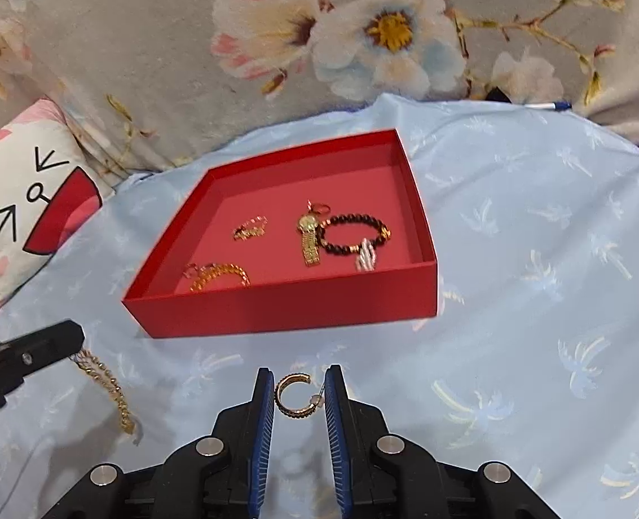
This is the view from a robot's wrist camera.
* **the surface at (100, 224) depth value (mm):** 501
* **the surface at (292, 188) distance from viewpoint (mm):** 420
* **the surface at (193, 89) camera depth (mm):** 506
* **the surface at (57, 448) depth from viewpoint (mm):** 197
